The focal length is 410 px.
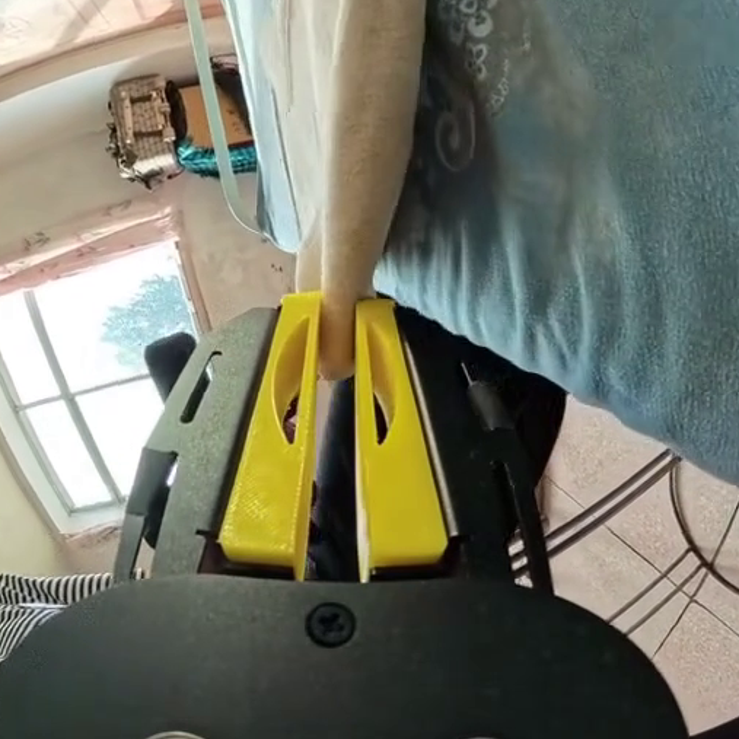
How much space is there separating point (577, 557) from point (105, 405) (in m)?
3.535

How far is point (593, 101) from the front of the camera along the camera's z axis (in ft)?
0.305

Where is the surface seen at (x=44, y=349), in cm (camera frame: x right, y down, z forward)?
(-266.5, -8.7, 270.6)

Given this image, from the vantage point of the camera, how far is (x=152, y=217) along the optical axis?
2.442 meters

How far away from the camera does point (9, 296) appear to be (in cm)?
243.4

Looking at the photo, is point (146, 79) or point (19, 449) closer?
point (146, 79)

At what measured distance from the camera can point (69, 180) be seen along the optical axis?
7.076ft

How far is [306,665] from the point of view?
45 millimetres

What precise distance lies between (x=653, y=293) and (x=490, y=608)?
9.9 cm

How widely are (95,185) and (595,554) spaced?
331.8 cm

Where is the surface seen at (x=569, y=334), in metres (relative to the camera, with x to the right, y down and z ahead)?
(0.074, -0.011, 0.143)

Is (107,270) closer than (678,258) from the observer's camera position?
No

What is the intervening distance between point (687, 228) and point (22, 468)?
4.274m

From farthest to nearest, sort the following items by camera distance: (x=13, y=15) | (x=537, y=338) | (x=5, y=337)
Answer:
1. (x=5, y=337)
2. (x=13, y=15)
3. (x=537, y=338)

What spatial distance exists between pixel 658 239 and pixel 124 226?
120.59 inches

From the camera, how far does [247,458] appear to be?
0.075m

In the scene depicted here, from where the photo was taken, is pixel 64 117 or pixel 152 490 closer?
pixel 152 490

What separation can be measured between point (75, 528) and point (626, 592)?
172.32 inches

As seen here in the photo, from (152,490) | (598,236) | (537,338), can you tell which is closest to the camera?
(152,490)

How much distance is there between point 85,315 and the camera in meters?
2.722

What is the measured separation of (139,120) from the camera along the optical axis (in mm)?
1617

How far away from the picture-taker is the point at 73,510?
3.399 meters

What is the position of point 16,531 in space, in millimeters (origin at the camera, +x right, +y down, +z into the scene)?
(-2995, 1550, 2606)
